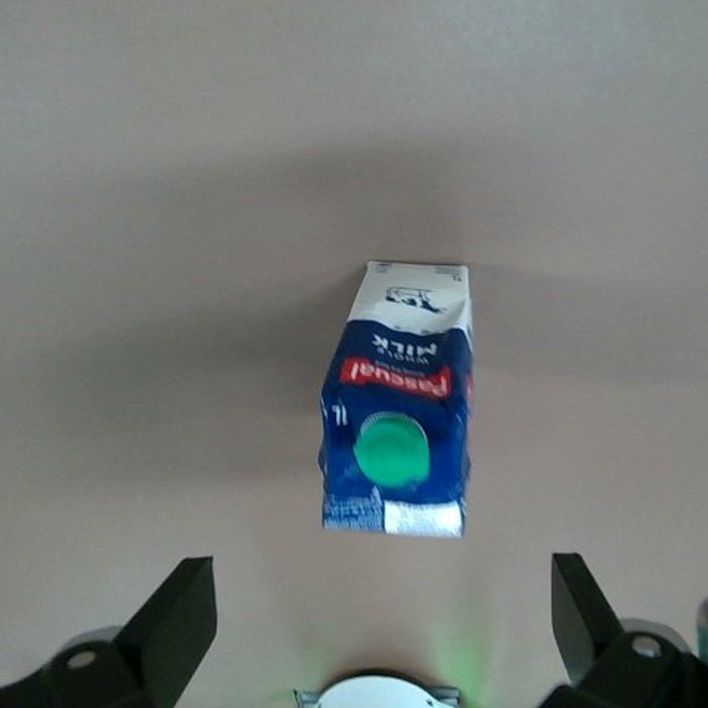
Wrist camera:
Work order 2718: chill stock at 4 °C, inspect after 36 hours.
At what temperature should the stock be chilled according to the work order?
4 °C

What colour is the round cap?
Green

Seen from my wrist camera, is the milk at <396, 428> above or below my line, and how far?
16 mm up

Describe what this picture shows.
A blue and white Pascual whole milk carton with a green cap lies on a plain pale surface, with black gripper fingers at the bottom corners.

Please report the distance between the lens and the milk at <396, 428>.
259 mm

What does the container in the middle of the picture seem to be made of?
It seems to be made of coated cardboard.

